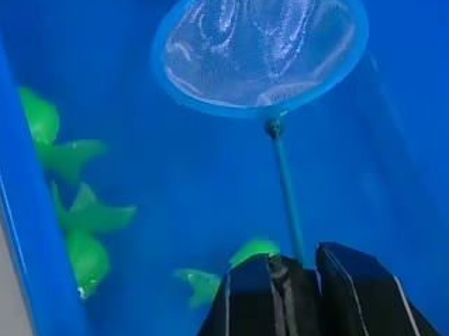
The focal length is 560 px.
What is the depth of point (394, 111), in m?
0.242
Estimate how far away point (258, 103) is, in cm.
18.6
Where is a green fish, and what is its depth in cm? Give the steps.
Pixel: (86, 215)
Endpoints: (93, 191), (93, 232)
Size in pixels = 232 - 191 = 41 px
Physical size ≈ 1.4 cm
Depth = focal length * physical size / size in pixels = 560 * 1.4 / 41 = 19.1 cm
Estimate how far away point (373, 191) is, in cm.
24.1
